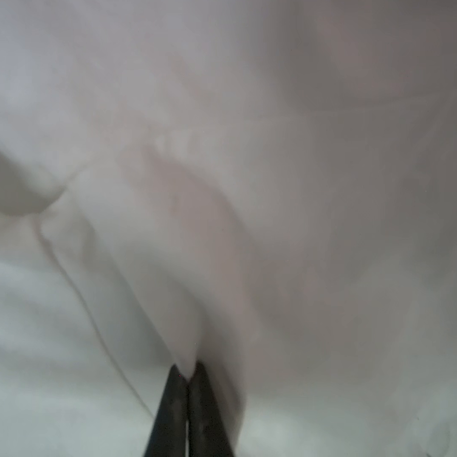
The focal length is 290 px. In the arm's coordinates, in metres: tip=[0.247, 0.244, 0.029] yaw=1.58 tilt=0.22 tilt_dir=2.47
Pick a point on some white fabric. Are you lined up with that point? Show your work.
White fabric: pixel (8, 322)
Where the gripper would land: (181, 359)
Gap right in the image ≈ -0.051 m
Gap up in the image ≈ 0.023 m
Image right, in the arm's axes = (cos(yaw), sin(yaw)) = (cos(1.58), sin(1.58)) = (-0.009, 1.000)
Image up, in the arm's axes = (-sin(yaw), cos(yaw)) = (-1.000, -0.009)
Move = gap right · image right + gap up · image up = -0.051 · (-0.009, 1.000) + 0.023 · (-1.000, -0.009) = (-0.023, -0.051) m
Target = tip + move = (0.247, 0.244) + (-0.023, -0.051) = (0.224, 0.193) m
Length of the move = √((-0.023)² + (-0.051)²) = 0.056 m
Lined up (within 0.02 m)? 0.056 ≥ 0.02, so no
